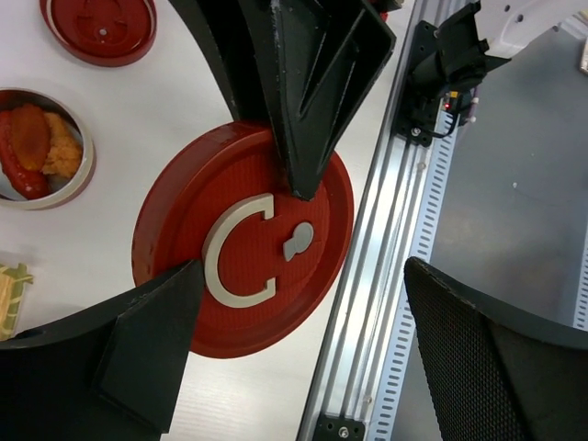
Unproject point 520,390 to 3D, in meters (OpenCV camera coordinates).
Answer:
(0.043, 0.033, 0.069)

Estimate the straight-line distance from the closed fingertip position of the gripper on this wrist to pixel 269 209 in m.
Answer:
0.03

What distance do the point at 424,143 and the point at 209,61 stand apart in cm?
46.2

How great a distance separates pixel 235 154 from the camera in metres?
0.14

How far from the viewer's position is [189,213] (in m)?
0.14

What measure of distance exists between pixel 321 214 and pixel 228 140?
0.07 metres

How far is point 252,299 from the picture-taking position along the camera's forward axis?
172mm

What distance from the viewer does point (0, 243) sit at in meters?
0.37

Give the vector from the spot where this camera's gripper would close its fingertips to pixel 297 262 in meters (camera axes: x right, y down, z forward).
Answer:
(-0.002, 0.002, 0.038)

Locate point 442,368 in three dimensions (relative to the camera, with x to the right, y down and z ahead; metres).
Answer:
(0.044, 0.045, 0.109)

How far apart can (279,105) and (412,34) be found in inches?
21.21

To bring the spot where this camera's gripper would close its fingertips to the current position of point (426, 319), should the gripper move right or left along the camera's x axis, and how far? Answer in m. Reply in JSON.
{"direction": "right", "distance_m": 0.043}

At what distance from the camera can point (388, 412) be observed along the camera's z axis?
508 mm

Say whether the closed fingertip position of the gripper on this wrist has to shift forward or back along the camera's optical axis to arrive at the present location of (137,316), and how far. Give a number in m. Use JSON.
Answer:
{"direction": "back", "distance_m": 0.056}

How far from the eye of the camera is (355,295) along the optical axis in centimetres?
50.4

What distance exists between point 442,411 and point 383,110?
0.50m

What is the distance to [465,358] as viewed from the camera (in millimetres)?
93

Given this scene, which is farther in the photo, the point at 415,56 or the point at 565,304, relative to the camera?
the point at 565,304

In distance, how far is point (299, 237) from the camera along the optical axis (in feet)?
0.59

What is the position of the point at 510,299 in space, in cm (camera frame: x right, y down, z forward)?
(35.8, 13.2, 60.2)

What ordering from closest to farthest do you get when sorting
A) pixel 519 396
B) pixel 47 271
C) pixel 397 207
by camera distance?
1. pixel 519 396
2. pixel 47 271
3. pixel 397 207

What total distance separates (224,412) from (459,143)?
1.737ft

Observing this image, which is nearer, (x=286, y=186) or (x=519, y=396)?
(x=519, y=396)

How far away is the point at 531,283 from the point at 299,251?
1.984ft

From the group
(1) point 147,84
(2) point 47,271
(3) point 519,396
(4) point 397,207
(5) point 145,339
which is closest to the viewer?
(3) point 519,396

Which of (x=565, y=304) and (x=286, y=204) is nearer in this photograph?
(x=286, y=204)

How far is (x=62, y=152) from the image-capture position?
1.153 ft
